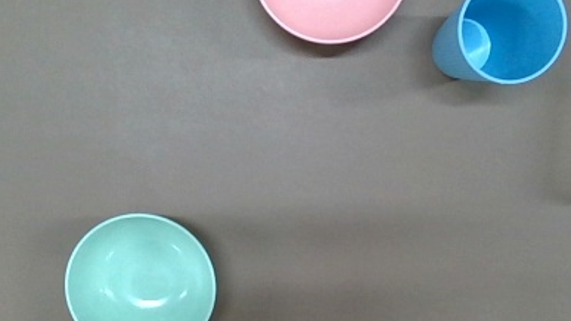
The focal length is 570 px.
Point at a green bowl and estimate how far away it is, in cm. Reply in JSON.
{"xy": [140, 276], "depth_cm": 56.0}
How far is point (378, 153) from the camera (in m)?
0.549
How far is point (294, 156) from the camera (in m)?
0.549
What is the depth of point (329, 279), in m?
0.565
